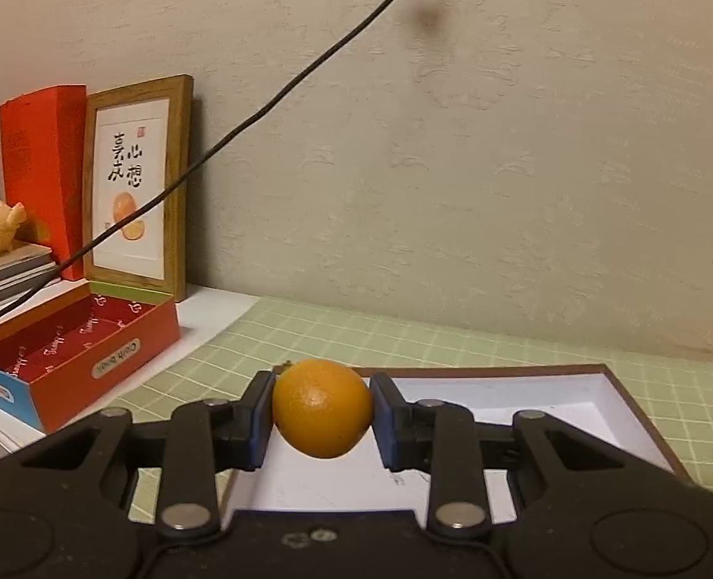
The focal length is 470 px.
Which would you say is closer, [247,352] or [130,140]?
[247,352]

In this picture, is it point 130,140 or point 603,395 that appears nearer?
point 603,395

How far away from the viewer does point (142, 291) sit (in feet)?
1.845

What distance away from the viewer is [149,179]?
65.8 centimetres

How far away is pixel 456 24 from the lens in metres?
0.488

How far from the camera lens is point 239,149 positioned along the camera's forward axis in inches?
25.66

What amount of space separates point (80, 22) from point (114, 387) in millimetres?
732

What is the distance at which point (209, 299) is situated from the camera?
0.685m

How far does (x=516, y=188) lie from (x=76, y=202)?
2.407ft

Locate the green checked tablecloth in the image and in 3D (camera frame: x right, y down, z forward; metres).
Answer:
[310, 329], at (-0.057, 0.051, 0.580)

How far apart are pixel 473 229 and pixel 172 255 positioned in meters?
0.435

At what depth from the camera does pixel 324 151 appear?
60.6 cm

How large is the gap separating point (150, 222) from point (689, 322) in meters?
0.794

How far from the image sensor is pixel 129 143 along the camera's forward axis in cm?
66.4

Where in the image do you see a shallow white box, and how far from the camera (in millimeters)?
(554, 399), 423 millimeters

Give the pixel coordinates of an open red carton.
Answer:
(80, 355)

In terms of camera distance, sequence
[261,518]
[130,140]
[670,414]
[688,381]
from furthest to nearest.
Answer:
[130,140] → [688,381] → [670,414] → [261,518]

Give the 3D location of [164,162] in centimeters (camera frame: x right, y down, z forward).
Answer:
(-28.6, -18.9, 63.7)

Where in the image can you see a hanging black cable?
(276,101)

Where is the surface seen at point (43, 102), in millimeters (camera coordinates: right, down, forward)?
(-562, -335, 650)

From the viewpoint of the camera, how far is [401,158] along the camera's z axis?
1.884ft
